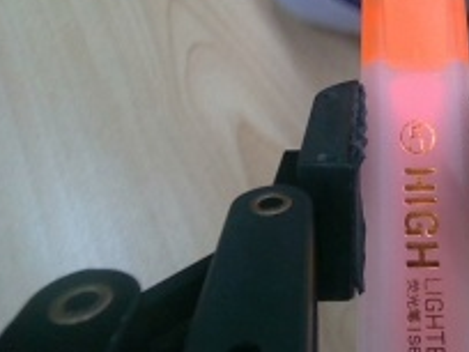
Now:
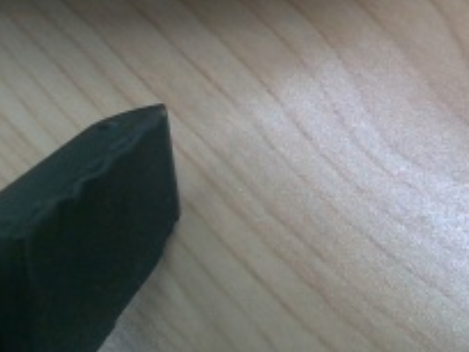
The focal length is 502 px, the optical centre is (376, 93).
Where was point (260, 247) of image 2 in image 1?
out of view
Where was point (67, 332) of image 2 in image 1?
on the gripper
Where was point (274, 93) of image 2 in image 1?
out of view
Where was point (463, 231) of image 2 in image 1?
out of view
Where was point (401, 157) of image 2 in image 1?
out of view
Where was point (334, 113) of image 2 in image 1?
out of view
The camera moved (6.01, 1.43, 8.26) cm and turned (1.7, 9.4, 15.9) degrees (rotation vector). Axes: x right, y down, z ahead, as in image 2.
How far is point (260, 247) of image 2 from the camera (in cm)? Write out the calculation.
In image 1: out of view, so can't triangulate
Estimated depth ~ 9.3 cm
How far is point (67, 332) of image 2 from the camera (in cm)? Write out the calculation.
In image 1: it moves with the camera, so can't triangulate
Estimated depth ~ 5.8 cm
